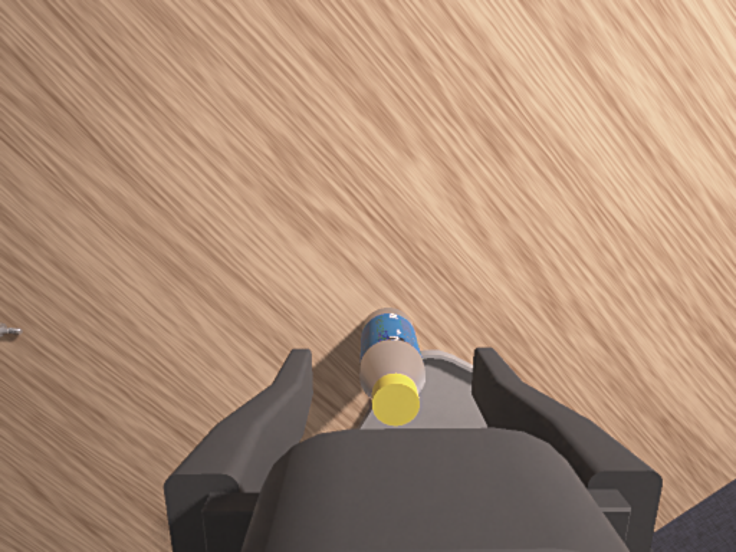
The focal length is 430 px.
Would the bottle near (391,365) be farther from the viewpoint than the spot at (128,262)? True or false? false
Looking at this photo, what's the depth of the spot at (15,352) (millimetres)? 386 millimetres
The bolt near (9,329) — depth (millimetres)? 372 millimetres
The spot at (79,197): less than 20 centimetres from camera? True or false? false
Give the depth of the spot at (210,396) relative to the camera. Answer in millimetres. 397 millimetres
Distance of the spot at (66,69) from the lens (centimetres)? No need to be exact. 33 centimetres
